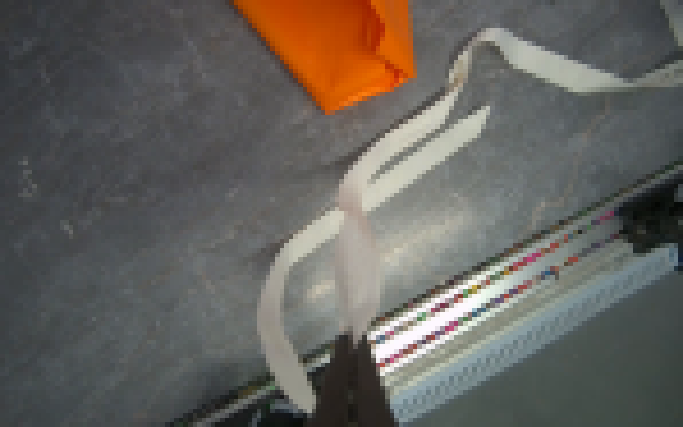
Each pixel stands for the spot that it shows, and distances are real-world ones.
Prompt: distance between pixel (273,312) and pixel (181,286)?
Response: Straight line: 0.102 meters.

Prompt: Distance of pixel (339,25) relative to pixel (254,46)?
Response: I get 0.091 meters.

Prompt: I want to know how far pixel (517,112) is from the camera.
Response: Around 0.289 meters.

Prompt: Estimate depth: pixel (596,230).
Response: 0.322 meters from the camera.

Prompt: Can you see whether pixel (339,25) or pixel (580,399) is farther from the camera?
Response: Pixel (580,399) is further.

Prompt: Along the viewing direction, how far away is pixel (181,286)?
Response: Roughly 0.264 meters from the viewpoint.

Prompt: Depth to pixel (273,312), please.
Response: Pixel (273,312) sits about 0.278 meters away.

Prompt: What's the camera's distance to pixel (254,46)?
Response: Pixel (254,46) sits about 0.248 meters away.

